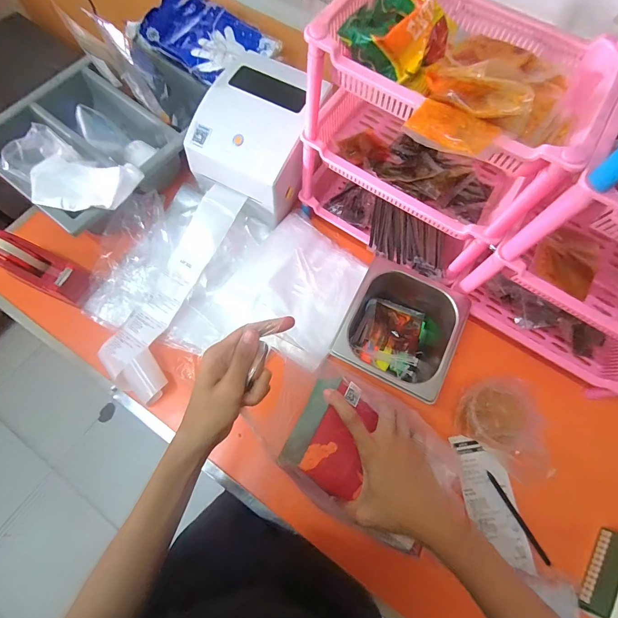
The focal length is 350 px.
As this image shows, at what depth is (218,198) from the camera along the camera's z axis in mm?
583

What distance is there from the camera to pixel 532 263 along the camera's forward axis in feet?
1.492

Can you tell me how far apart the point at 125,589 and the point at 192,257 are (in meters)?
0.433

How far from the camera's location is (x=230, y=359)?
312 mm

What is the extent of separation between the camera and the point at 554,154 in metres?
0.320

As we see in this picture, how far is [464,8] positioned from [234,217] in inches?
19.15

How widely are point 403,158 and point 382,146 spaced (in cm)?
4.1

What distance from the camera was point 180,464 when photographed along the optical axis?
297mm

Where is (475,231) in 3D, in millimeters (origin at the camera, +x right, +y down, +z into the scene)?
(214, -101, 449)

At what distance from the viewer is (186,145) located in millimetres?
544

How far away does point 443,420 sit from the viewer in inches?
22.24

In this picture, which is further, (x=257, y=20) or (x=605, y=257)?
(x=257, y=20)

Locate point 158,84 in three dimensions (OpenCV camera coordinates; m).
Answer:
(-0.255, -0.380, 0.575)

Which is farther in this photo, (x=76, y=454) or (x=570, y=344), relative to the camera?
(x=76, y=454)

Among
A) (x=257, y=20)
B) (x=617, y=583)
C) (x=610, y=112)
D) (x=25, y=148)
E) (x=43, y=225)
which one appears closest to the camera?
(x=610, y=112)

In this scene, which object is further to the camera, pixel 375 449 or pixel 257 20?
pixel 257 20

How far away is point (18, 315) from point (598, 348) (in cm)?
100.1

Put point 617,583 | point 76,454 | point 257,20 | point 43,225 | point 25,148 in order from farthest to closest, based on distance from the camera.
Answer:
1. point 76,454
2. point 257,20
3. point 43,225
4. point 25,148
5. point 617,583

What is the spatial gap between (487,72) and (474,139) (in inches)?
2.30

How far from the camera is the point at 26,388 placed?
53.90 inches

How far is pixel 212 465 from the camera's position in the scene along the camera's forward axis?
1.683 ft

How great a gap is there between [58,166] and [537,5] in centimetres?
78.7

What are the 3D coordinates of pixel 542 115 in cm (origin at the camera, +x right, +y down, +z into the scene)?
(24.4, -20.4, 36.5)
